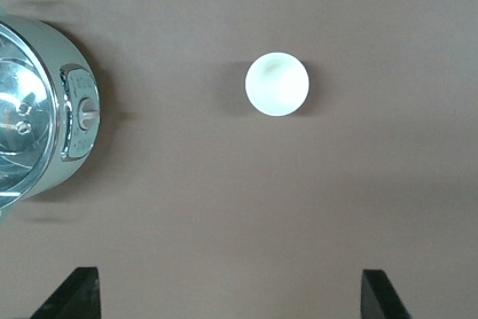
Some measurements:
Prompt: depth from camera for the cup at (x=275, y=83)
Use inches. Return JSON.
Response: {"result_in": 21.6}

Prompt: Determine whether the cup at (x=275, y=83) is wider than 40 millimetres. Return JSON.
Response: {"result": true}

